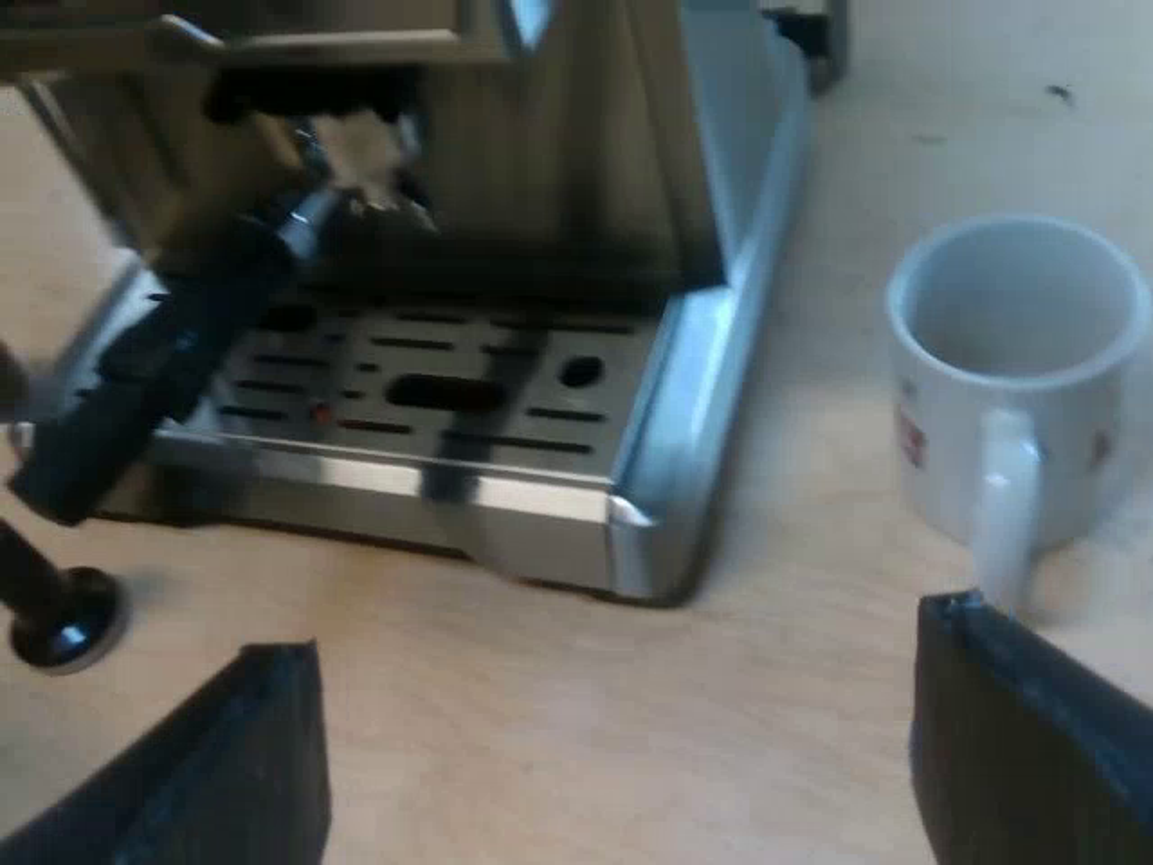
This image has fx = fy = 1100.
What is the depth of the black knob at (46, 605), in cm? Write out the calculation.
True size ≈ 4.3 cm
Edge pixels: (20, 657), (64, 570)
Size in the image = √((64 − 20)² + (657 − 570)²) = 97 px
Distance = focal length × true size ÷ size in the image = 1100 × 4.3 ÷ 97 = 48.8 cm
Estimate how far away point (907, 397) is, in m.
0.39
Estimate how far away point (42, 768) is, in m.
0.45
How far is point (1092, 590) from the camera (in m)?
0.40
